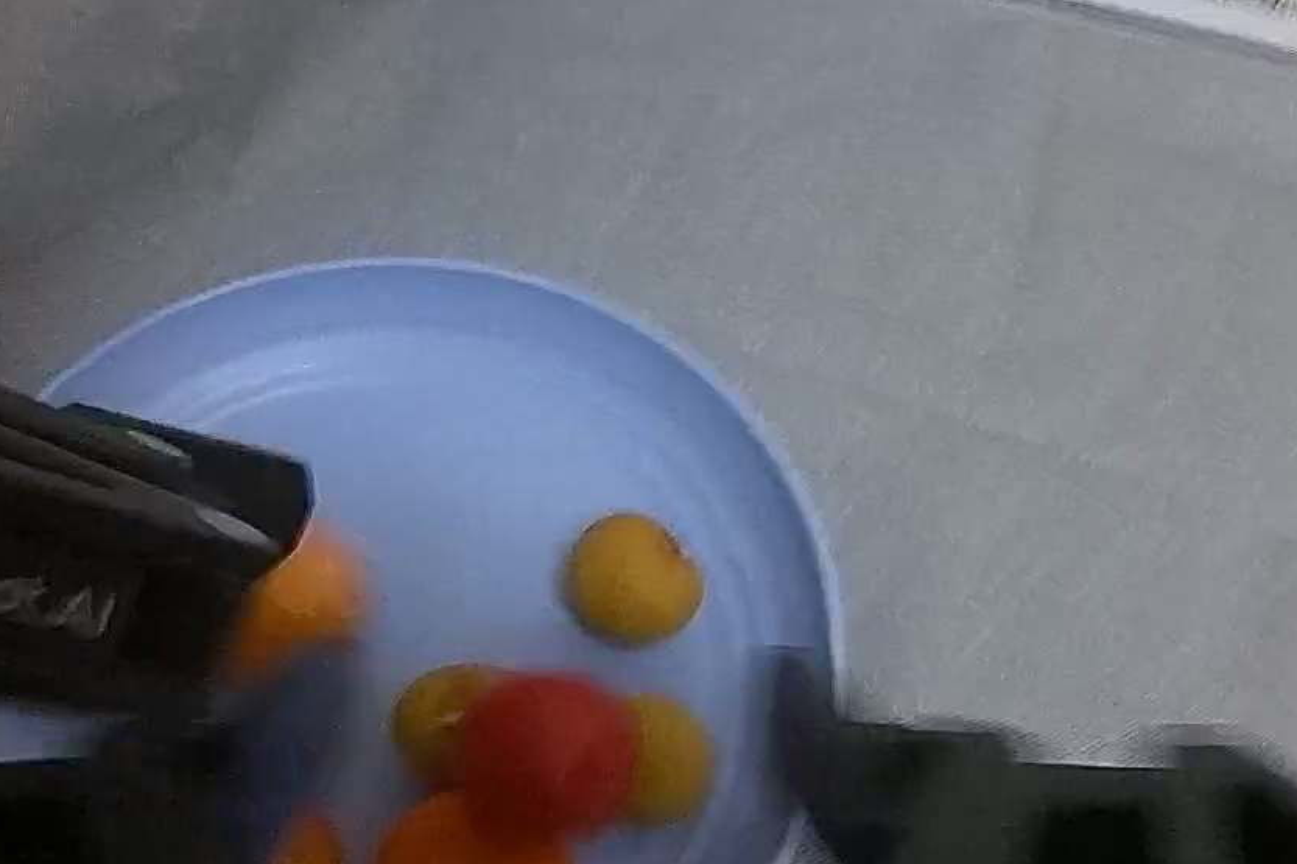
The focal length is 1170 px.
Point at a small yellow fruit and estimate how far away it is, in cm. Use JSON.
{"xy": [629, 581], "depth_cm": 23.2}
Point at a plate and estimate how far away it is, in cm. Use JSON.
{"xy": [466, 419], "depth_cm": 27.3}
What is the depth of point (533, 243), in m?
0.327
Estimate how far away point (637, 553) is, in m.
0.233
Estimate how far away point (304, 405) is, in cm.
27.7
